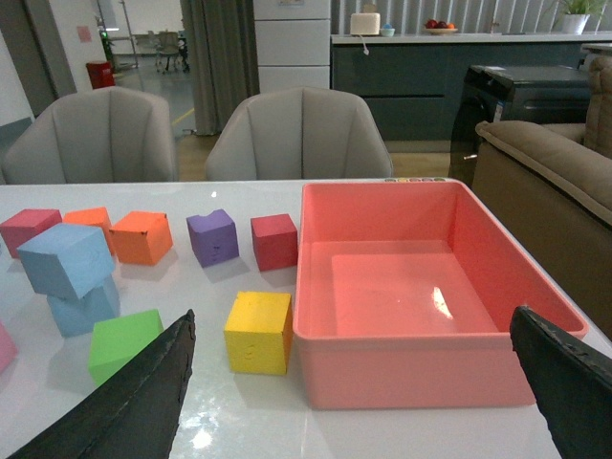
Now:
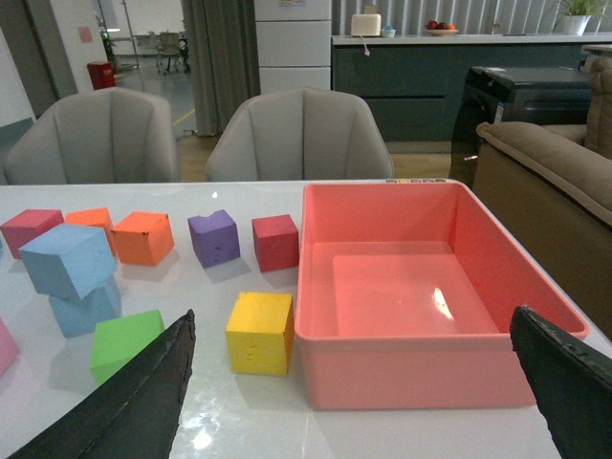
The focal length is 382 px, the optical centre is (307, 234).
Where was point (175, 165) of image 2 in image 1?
[174, 165]
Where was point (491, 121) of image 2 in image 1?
[490, 120]
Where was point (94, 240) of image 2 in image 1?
[92, 239]
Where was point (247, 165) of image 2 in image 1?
[246, 165]
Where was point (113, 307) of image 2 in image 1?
[111, 307]
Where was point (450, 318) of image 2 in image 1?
[450, 318]
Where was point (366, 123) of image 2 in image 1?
[365, 122]
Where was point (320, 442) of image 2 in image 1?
[319, 441]
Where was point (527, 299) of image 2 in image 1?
[527, 299]
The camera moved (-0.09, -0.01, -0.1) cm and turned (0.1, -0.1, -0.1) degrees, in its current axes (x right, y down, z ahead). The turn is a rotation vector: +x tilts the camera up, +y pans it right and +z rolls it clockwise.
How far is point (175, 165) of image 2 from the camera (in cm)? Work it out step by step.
Same point in image 1: (174, 165)
Lens distortion: small
Corrected for the turn = (174, 165) rotated by (-0.1, 0.1, 0.1) degrees = (175, 165)
Shift in x = 175 − 175 = 0 px, too small to triangulate
Depth by eye ≈ 102.2 cm
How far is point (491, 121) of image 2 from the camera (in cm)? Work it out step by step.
Same point in image 1: (490, 120)
Lens distortion: small
Corrected for the turn = (490, 120) rotated by (-0.1, 0.1, 0.1) degrees = (491, 121)
Shift in x = 491 − 491 = 0 px, too small to triangulate
Depth by eye ≈ 175.5 cm
